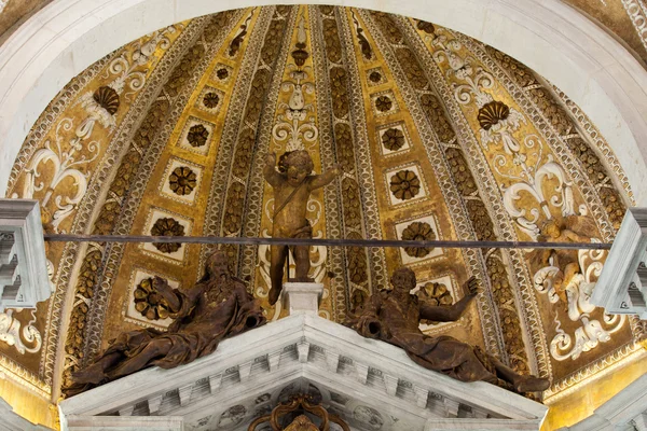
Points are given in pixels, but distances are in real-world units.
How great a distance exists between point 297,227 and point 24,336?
8.70 ft

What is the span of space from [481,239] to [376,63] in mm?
2206

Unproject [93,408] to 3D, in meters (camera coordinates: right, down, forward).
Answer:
(-1.83, 1.54, 10.34)

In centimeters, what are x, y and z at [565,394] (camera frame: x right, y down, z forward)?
(223, 165, 1198)

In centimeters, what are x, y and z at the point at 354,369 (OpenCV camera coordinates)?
(26, 128, 1084)

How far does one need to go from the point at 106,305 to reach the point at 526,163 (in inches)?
170

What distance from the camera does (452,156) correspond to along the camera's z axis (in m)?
13.1

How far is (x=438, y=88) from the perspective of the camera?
1324 cm

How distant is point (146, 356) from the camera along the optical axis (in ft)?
34.5

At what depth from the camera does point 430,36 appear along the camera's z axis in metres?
13.1

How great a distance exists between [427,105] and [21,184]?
13.9 feet

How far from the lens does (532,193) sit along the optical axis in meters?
12.6

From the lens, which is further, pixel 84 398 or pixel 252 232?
pixel 252 232

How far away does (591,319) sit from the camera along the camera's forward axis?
1199 cm

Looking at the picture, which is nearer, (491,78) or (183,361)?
(183,361)

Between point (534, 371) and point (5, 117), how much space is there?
5521mm

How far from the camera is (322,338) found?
35.2 ft

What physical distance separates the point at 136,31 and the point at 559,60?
3.61m

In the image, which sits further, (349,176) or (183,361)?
(349,176)

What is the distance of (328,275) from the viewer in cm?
1323

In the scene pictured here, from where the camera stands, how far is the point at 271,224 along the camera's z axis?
528 inches
